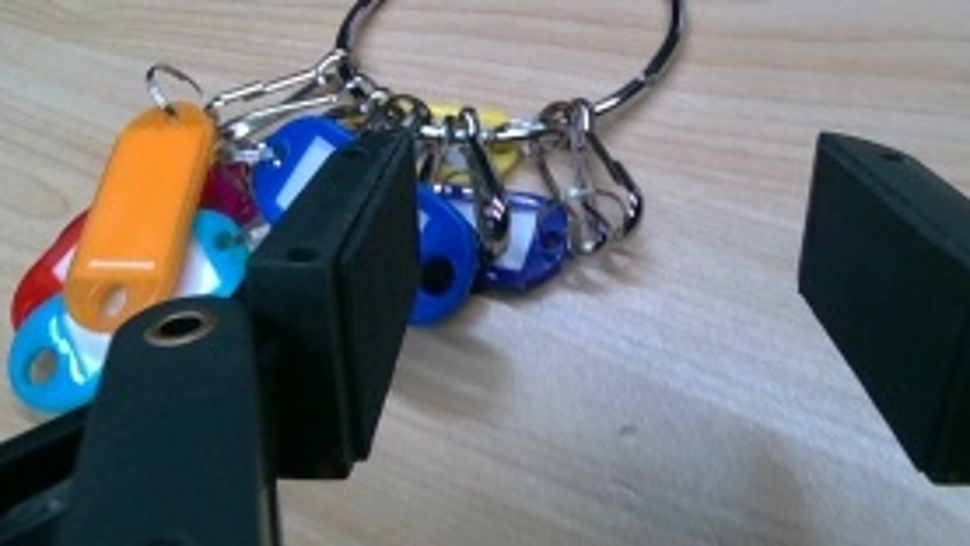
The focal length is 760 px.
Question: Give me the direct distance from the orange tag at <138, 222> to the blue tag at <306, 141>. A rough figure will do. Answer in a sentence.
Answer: The segment joining the orange tag at <138, 222> and the blue tag at <306, 141> has a length of 4 cm.

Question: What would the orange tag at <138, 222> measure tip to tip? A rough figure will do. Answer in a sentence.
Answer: Based on the photo, the length of the orange tag at <138, 222> is estimated at 5 cm.

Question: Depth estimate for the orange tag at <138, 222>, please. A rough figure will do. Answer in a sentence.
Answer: Looking through the camera, the orange tag at <138, 222> is about 14 cm away.

